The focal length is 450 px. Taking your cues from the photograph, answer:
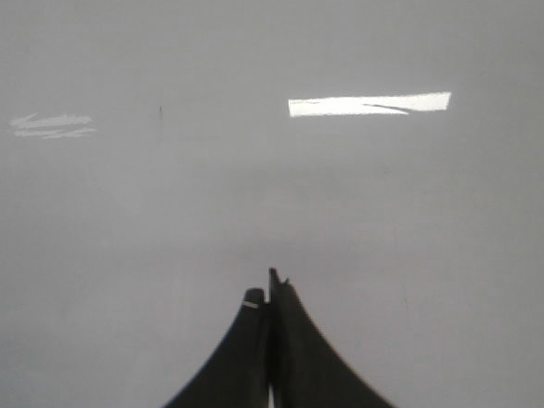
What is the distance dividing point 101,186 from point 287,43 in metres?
0.208

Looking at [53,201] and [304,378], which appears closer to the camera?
[304,378]

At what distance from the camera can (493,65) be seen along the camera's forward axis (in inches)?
14.29

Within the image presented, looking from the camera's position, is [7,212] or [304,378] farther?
[7,212]

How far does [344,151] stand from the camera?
1.263ft

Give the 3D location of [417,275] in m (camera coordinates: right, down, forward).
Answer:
(0.124, 0.061, 0.393)

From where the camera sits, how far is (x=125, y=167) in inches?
16.06

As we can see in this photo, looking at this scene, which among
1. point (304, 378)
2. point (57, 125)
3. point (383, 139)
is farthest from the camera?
point (57, 125)

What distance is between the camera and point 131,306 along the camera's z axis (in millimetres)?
428

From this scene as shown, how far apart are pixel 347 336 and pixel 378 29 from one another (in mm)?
263

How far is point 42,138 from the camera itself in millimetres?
412

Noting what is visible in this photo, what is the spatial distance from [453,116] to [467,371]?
0.219 meters

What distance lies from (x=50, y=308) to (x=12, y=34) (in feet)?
0.832

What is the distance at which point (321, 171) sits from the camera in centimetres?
38.9

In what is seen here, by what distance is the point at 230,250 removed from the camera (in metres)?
0.409

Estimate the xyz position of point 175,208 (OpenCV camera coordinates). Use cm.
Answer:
(-8.7, 0.4, 40.9)

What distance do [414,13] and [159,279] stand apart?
0.315 m

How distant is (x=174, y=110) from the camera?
39.6 centimetres

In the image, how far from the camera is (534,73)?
1.183ft

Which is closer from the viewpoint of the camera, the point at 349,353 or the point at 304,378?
the point at 304,378

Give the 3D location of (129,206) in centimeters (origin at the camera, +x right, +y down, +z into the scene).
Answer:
(-13.0, 0.2, 41.3)

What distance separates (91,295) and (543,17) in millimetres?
450

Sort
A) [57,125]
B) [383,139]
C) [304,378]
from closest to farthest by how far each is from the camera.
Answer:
[304,378] < [383,139] < [57,125]
